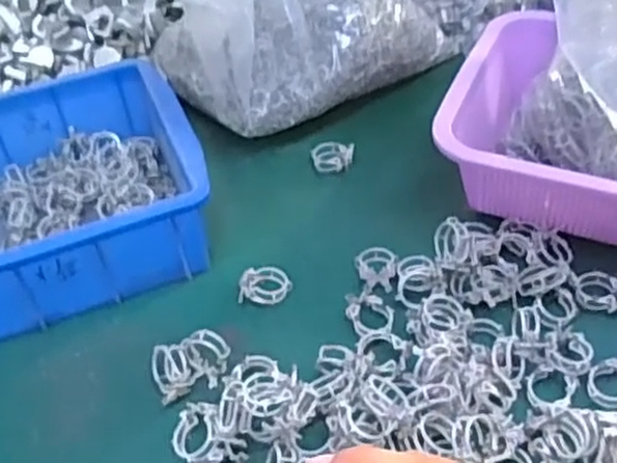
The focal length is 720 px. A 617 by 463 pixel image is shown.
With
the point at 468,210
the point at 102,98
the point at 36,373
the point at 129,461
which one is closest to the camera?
the point at 129,461

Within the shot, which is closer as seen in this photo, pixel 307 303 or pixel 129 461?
pixel 129 461

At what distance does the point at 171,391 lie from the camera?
40.8 cm

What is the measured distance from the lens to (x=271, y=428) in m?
0.37

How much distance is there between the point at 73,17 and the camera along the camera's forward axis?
641mm

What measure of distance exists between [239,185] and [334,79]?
108 millimetres

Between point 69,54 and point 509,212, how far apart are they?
1.286ft

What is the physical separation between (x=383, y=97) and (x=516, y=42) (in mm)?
119

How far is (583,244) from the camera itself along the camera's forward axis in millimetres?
473

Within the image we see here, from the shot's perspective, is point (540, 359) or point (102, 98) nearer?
point (540, 359)

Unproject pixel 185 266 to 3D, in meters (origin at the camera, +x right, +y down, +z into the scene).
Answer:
(-0.080, 0.022, 0.468)

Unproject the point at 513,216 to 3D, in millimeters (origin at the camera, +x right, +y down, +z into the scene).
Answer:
(138, -10, 479)

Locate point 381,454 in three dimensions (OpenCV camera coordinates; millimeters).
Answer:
(22, 68, 219)

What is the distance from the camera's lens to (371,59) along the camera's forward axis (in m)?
0.56

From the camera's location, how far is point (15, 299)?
432mm

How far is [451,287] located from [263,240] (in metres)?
0.14

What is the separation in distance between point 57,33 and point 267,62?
0.20m

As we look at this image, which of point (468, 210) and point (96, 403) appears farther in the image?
point (468, 210)

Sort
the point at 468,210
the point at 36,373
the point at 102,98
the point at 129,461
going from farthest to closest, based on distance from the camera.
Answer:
the point at 102,98 > the point at 468,210 > the point at 36,373 > the point at 129,461

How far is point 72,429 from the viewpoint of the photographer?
1.349ft

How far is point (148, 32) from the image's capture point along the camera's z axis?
24.73 inches

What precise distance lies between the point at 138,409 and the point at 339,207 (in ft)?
0.65

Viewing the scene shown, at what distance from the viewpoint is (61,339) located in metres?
0.45
